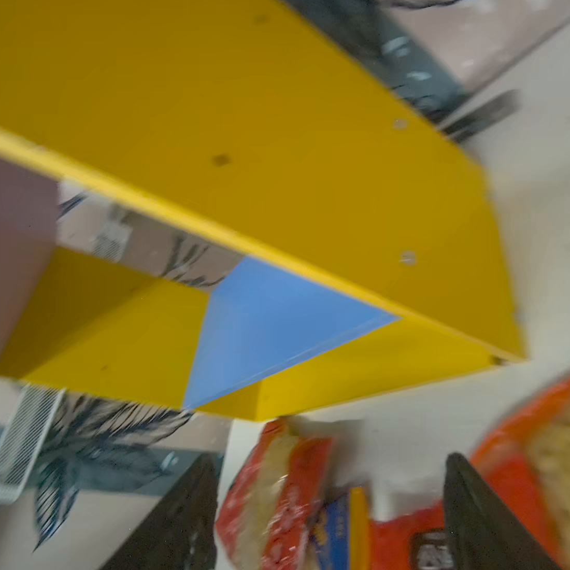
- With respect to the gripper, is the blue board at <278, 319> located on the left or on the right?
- Left.
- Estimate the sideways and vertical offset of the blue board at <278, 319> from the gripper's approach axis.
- 0.057 meters left and 0.121 meters down.
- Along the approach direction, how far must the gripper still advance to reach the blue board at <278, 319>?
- Around 0.249 meters.
